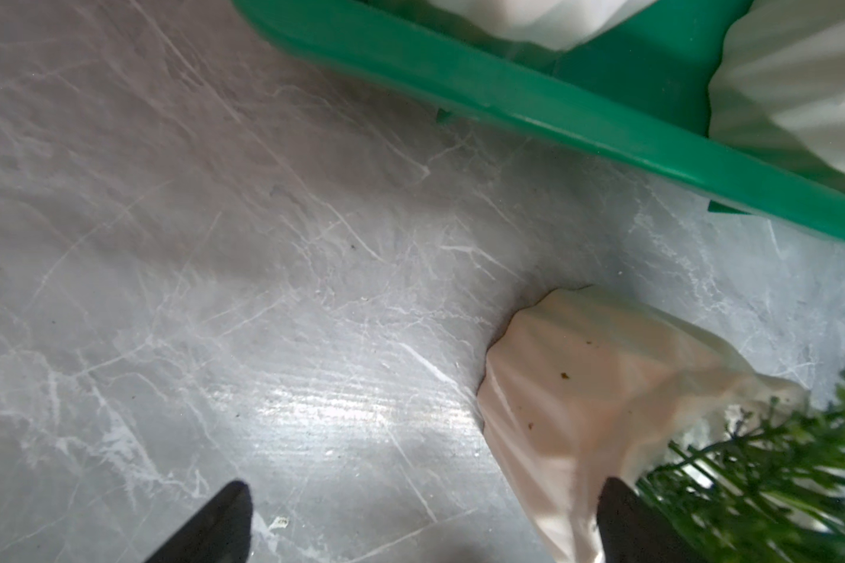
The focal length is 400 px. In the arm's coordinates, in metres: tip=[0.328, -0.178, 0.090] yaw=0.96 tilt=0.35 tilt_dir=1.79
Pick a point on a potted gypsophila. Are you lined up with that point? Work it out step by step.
Potted gypsophila: at (784, 488)
Where the gripper would land: (385, 366)
Gap right in the picture: about 0.073 m
Gap up in the picture: about 0.008 m, after correcting for the viewing angle (in raw pixels, the point is below the landing spot)
Picture right, in the arm's axes = (cos(yaw), sin(yaw)) = (cos(0.96), sin(0.96)) = (0.574, 0.819)
Picture up, in the arm's axes = (-sin(yaw), cos(yaw)) = (-0.819, 0.574)
Move = gap right * picture right + gap up * picture up = 0.073 * (0.574, 0.819) + 0.008 * (-0.819, 0.574) = (0.035, 0.064) m
Target = tip + move = (0.328, -0.178) + (0.035, 0.064) = (0.363, -0.114) m
Length of the move = sqrt(0.035^2 + 0.064^2) = 0.073 m
Lined up (within 0.02 m)? 0.073 >= 0.02, so no
